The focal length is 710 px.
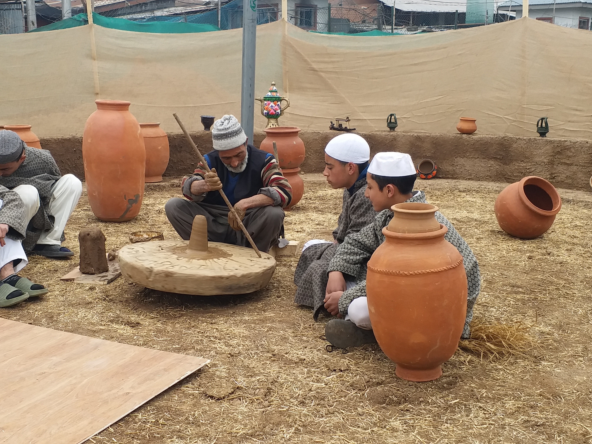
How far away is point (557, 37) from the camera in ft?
28.3

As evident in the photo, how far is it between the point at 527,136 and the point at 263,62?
3.52 meters

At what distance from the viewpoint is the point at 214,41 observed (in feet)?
30.9

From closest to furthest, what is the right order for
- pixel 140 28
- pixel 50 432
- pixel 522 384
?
pixel 50 432, pixel 522 384, pixel 140 28

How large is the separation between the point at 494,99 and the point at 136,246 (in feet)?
20.4

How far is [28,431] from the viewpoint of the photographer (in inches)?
94.1

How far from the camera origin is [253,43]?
594 cm

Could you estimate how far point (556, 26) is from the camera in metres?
8.73

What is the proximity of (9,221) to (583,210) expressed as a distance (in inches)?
204

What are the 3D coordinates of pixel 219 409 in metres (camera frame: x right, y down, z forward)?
(-0.29, 0.70, 2.65)

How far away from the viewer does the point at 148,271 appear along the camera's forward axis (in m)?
3.62

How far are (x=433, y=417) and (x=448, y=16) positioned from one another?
20.4 meters

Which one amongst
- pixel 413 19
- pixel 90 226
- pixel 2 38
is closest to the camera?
pixel 90 226

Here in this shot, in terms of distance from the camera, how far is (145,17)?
18389 mm

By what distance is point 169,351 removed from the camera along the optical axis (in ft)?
10.4

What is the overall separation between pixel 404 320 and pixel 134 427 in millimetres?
1062

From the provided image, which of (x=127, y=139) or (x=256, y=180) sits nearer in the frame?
(x=256, y=180)

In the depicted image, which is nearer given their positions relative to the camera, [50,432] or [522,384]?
[50,432]

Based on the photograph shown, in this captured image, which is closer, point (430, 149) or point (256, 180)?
point (256, 180)

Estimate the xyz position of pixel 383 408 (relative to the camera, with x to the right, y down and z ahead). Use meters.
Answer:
(0.33, 0.70, 2.69)

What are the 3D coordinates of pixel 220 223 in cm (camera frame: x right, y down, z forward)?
(-48, 1, 448)

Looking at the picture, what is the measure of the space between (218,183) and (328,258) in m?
0.84

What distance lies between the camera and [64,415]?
99.3 inches
